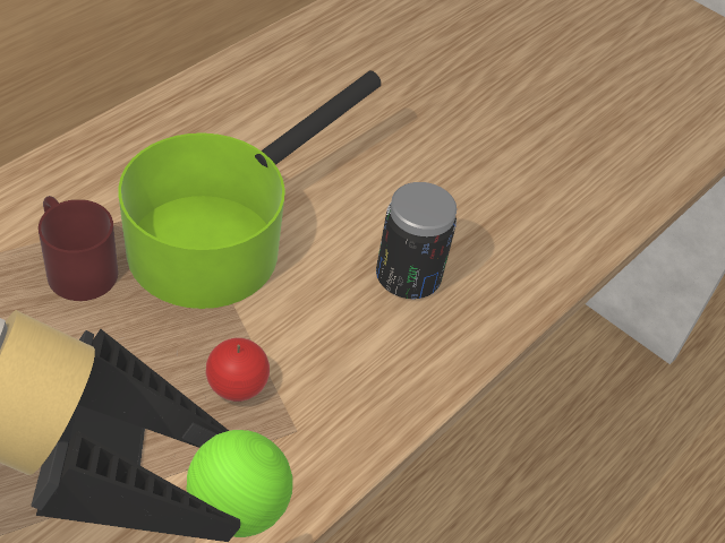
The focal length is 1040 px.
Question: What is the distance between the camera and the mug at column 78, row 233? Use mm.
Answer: 1097 mm

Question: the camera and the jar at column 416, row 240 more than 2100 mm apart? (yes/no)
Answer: no

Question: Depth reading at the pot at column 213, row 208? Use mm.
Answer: 1175 mm

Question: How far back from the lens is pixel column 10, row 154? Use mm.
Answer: 1593 mm

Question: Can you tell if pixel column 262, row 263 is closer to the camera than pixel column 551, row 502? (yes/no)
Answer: yes

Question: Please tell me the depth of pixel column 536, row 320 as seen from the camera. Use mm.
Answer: 1126 mm

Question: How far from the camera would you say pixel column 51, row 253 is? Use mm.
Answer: 1026 mm

